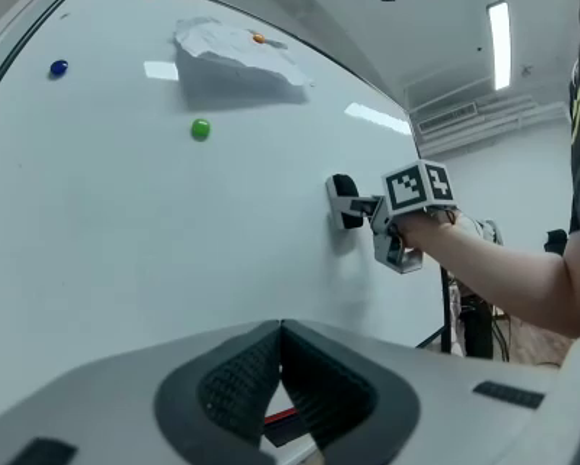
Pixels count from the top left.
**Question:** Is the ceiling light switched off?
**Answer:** No, the ceiling light is on.

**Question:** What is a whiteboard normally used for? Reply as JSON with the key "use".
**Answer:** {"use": "writing and drawing with erasable markers"}

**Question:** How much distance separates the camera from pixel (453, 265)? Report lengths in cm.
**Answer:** 27.8cm

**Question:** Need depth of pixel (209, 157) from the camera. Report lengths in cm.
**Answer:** 30.2cm

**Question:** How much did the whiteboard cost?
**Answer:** Can't tell from the photo.

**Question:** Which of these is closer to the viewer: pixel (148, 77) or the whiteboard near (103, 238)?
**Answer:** The whiteboard near (103, 238)

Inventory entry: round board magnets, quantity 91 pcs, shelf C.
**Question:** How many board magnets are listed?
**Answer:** The inventory lists 91 pcs of round board magnets.

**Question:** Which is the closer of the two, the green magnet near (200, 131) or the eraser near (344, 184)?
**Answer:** The green magnet

